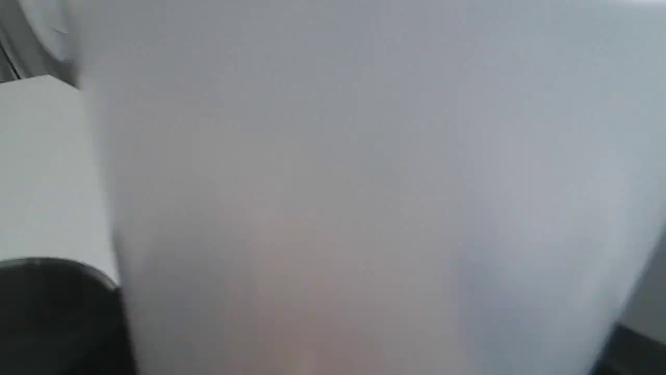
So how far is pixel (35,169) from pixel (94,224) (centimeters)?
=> My estimate is 12.1 centimeters.
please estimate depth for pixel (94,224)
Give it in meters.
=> 0.420 meters, roughly.
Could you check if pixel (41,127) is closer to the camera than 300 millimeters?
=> No
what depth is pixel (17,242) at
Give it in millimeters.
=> Pixel (17,242) sits about 382 millimeters away.
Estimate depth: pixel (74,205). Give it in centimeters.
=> Roughly 43.7 centimeters.
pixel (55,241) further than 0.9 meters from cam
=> No
